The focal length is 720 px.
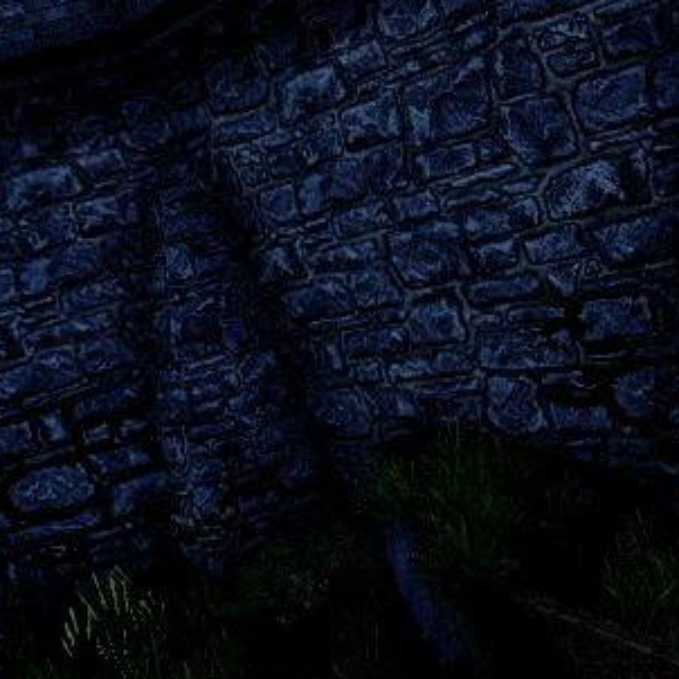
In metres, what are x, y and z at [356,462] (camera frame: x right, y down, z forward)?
(0.30, 1.78, 10.96)

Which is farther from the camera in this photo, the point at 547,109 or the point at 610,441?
the point at 610,441

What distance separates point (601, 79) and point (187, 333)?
6.64 metres

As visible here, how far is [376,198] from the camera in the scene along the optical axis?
9.17 metres

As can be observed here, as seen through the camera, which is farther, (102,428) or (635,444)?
(102,428)

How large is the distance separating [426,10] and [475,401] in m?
4.80

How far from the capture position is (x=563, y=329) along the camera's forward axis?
8.11 meters

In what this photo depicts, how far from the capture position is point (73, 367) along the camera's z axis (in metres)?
11.6

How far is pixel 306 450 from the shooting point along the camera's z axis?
10.9 m

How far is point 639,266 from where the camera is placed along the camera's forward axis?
732 cm

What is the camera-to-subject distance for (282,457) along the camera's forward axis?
1064 cm

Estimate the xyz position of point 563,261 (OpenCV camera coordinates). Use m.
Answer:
(2.54, -0.89, 7.84)

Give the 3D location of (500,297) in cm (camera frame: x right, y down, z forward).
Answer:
(196, -52, 850)

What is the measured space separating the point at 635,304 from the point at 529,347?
4.64 feet

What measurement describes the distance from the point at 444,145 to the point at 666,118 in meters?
2.56

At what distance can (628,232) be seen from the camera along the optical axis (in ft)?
23.9

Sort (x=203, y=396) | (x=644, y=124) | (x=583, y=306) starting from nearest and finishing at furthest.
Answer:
(x=644, y=124), (x=583, y=306), (x=203, y=396)

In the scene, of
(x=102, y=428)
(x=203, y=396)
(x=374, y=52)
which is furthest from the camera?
(x=102, y=428)

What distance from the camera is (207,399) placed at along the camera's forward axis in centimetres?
1063

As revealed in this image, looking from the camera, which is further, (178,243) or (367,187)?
(178,243)

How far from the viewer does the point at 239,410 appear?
10586 millimetres

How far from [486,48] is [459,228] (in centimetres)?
209

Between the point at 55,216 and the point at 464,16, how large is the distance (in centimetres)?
695
